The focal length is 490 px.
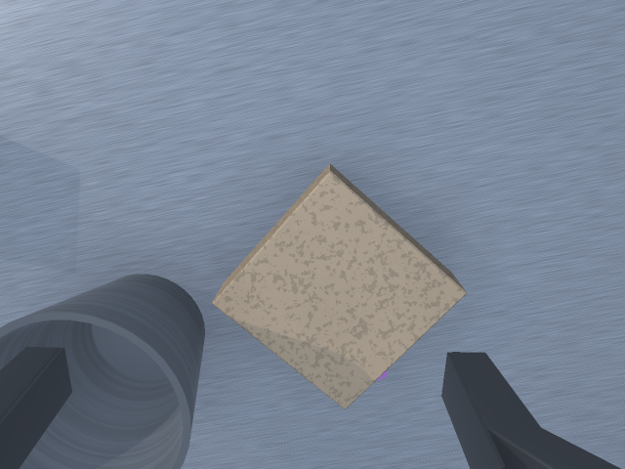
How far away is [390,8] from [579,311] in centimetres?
17.2

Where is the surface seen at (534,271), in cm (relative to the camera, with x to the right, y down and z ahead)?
(10.9, 1.8, 24.2)

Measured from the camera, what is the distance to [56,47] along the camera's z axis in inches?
8.73

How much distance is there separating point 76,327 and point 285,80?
154 millimetres

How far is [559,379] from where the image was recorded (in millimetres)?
257

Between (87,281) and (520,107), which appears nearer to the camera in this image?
(520,107)

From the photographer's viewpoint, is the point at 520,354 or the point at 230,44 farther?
the point at 520,354

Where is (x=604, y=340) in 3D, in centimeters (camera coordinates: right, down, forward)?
(14.8, 5.4, 25.1)

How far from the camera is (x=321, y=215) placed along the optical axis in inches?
8.23

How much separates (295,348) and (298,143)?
94mm

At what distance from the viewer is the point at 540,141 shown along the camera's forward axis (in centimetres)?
22.7

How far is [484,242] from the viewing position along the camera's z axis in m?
0.239

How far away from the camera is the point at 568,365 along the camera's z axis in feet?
0.837

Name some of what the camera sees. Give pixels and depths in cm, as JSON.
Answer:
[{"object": "cup", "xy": [118, 375], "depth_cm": 25.6}, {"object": "box", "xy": [338, 289], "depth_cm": 21.7}]

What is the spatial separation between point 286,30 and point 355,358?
0.491ft

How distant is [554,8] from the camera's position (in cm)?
21.2

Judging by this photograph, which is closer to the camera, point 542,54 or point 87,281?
point 542,54

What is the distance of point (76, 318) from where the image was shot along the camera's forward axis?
0.172 meters
